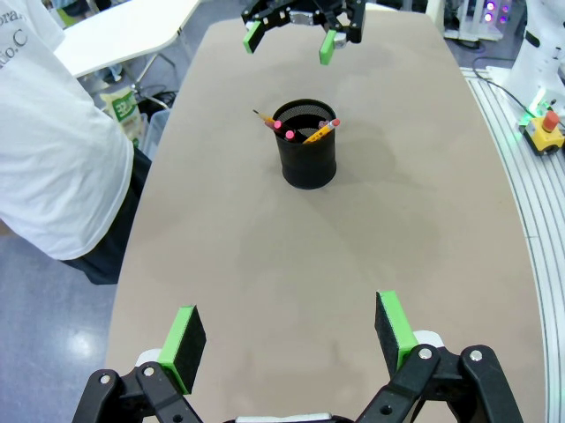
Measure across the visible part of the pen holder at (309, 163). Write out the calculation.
Actual size ~ 12.7 cm
Edges: (304, 100), (304, 189)
Size in the image = 189 - 100 = 89 px
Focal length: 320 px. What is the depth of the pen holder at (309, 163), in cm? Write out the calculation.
Depth = focal length * actual size / size in the image = 320 * 12.7 / 89 = 45.7 cm
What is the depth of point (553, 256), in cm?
47.8
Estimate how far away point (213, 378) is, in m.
0.35
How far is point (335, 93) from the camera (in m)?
0.56
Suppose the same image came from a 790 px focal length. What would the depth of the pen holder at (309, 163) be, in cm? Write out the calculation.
Depth = focal length * actual size / size in the image = 790 * 12.7 / 89 = 112.7 cm
